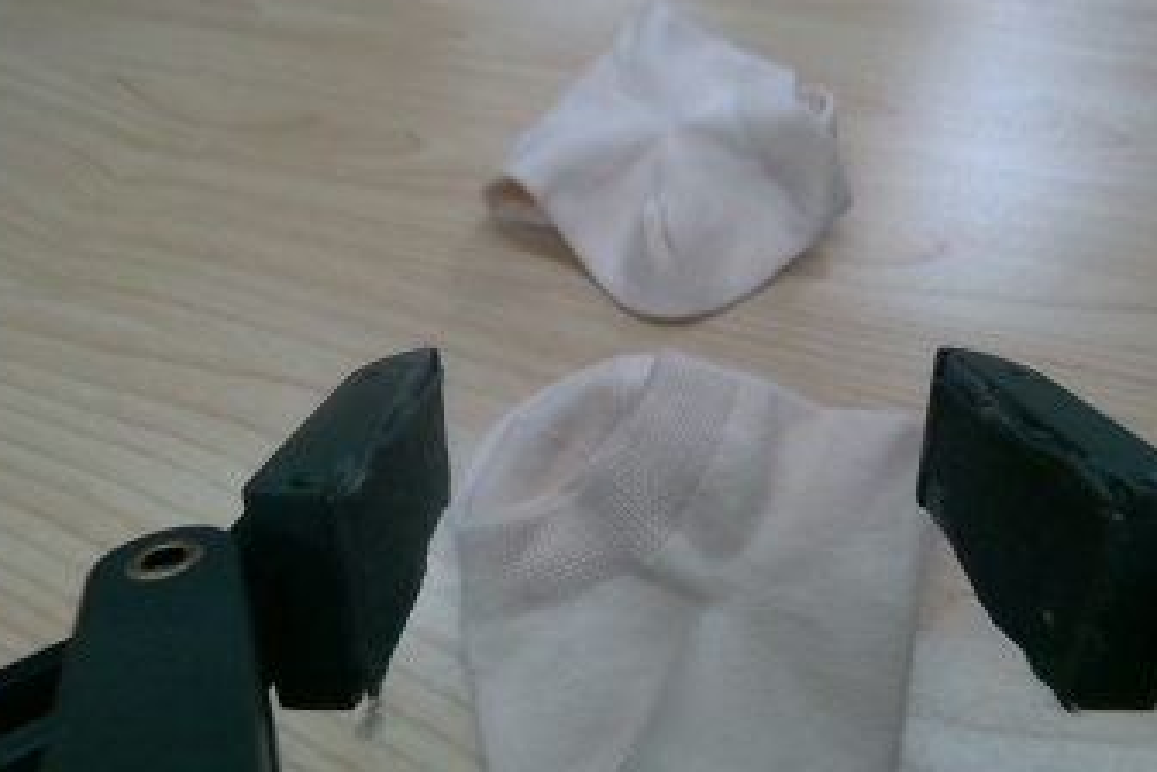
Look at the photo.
Would you say the sock at pixel [673, 163] is wider than 20 cm?

No.

